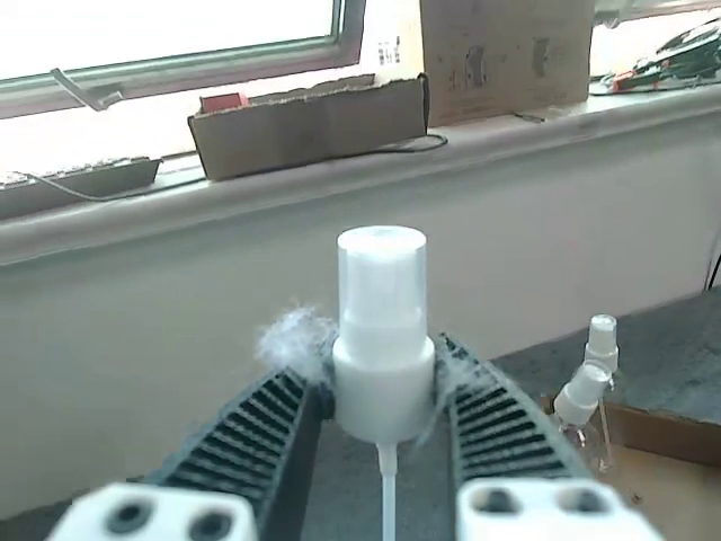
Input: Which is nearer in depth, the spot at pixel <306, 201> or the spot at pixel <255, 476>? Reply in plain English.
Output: the spot at pixel <255, 476>
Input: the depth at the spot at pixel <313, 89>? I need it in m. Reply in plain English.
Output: It's 0.496 m away.
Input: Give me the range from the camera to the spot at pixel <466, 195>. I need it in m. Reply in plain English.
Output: I'd estimate 0.478 m.
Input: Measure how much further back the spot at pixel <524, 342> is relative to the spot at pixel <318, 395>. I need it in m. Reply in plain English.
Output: It's 0.454 m deeper.
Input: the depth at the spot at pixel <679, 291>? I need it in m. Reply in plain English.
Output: Its depth is about 0.607 m.
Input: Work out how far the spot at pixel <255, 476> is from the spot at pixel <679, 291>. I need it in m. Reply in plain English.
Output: About 0.653 m, straight-line.
